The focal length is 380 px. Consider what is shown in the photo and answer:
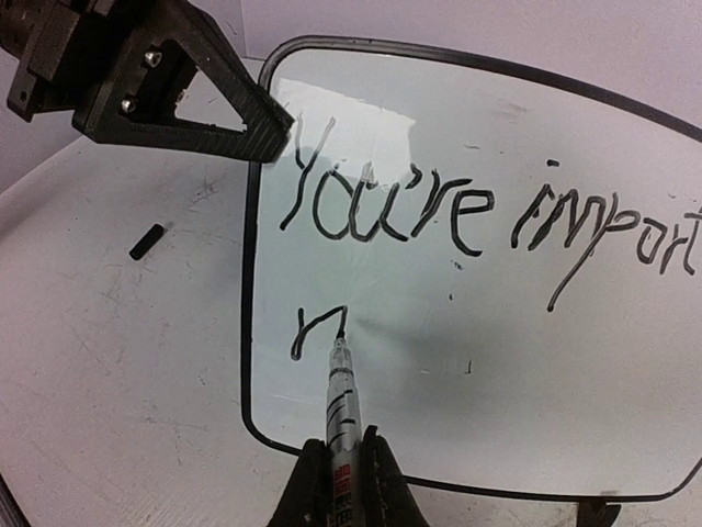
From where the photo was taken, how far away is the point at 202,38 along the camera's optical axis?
11.4cm

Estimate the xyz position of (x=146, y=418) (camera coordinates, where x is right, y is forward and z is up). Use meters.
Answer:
(-0.140, 0.227, -0.108)

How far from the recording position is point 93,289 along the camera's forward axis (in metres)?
0.301

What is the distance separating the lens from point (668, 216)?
0.386 feet

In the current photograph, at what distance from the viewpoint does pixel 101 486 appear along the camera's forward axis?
190 millimetres

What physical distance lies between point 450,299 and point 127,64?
15.9cm

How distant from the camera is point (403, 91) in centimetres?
13.2

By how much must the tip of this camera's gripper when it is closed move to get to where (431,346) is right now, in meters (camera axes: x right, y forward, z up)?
(0.036, 0.066, 0.016)

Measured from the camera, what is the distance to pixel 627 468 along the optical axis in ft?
0.493

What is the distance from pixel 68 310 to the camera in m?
0.285

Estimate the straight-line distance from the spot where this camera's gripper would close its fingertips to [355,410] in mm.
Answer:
14

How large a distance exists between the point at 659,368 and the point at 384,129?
0.172 m

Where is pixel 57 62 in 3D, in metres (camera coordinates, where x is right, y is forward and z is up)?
(-0.102, 0.094, 0.072)

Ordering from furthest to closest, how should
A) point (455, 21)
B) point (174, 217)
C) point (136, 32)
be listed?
1. point (455, 21)
2. point (174, 217)
3. point (136, 32)

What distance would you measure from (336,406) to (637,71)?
57.5cm

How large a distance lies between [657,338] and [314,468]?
0.535ft

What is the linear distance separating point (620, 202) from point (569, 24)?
1.488 ft

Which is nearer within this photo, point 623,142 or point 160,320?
point 623,142

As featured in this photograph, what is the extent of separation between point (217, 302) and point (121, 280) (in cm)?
10.6

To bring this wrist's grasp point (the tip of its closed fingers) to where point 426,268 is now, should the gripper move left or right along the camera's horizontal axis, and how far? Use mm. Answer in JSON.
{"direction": "right", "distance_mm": 31}

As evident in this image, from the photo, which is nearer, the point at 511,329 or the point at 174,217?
the point at 511,329

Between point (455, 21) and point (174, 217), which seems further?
point (455, 21)

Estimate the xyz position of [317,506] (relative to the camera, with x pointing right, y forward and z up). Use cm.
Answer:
(-0.5, 6.3, -4.7)

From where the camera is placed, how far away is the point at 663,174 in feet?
0.374

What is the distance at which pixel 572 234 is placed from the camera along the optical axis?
132mm

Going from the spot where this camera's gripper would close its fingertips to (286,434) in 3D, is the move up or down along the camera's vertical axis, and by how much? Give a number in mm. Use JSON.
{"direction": "down", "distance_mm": 42}

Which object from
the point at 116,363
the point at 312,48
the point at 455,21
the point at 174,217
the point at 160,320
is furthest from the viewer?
the point at 455,21
